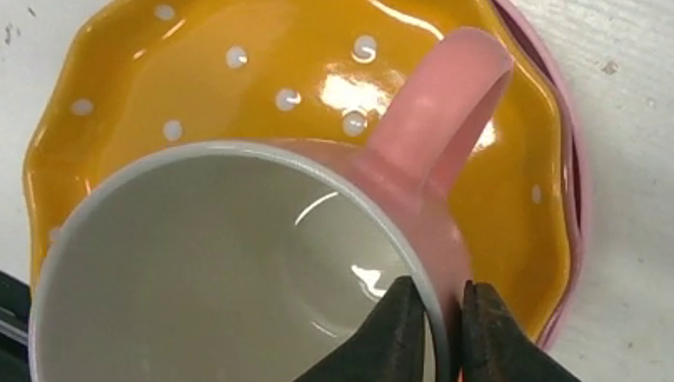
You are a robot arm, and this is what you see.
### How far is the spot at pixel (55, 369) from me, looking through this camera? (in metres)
0.150m

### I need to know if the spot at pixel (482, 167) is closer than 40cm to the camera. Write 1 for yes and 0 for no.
1

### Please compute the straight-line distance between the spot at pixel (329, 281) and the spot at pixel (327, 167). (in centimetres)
6.5cm

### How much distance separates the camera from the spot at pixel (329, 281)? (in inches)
7.4in

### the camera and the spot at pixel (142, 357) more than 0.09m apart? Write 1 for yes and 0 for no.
1

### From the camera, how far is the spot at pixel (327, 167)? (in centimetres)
12.9cm

